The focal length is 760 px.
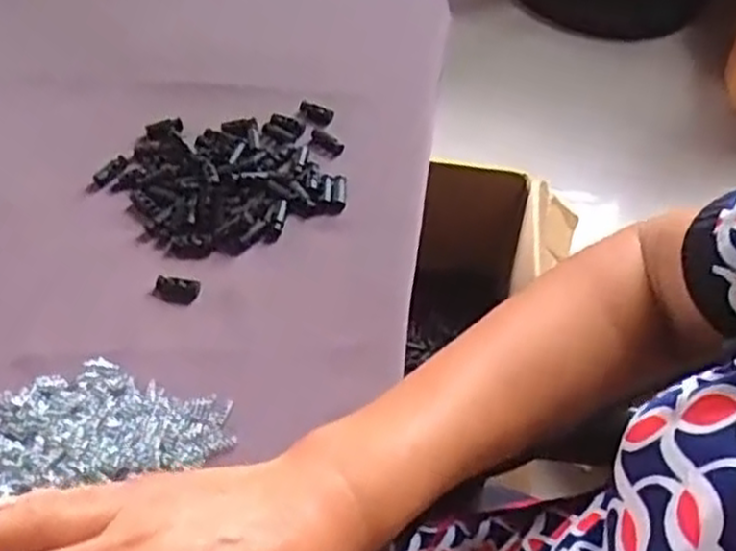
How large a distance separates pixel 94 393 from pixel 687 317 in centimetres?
29.3

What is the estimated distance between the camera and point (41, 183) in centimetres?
50.3

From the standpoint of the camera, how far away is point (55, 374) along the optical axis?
1.299 feet

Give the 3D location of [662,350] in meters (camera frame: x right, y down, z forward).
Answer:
(0.136, 0.035, 0.351)

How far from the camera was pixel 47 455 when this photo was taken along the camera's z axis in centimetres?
36.3

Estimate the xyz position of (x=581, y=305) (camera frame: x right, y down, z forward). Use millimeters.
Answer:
(100, 14, 357)

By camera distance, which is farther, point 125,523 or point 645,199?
point 645,199

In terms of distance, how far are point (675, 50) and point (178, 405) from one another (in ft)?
5.127

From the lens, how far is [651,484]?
25.2cm

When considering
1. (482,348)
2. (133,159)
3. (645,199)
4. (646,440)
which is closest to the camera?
(646,440)

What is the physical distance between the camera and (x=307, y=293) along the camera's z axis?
1.447 feet

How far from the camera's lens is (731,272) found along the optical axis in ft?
1.034

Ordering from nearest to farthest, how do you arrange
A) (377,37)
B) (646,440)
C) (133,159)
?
(646,440) < (133,159) < (377,37)

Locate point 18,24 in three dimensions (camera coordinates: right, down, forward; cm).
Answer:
(-27.2, -19.5, 59.2)

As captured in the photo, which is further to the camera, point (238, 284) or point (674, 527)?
point (238, 284)

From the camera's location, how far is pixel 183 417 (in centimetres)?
38.4

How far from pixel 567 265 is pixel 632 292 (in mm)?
34

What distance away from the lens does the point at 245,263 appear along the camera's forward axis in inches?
17.83

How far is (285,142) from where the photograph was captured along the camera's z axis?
0.516 metres

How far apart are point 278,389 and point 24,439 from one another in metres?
0.126

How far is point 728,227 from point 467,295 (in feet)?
2.154

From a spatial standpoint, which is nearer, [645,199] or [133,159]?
[133,159]

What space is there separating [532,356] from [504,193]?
2.142ft
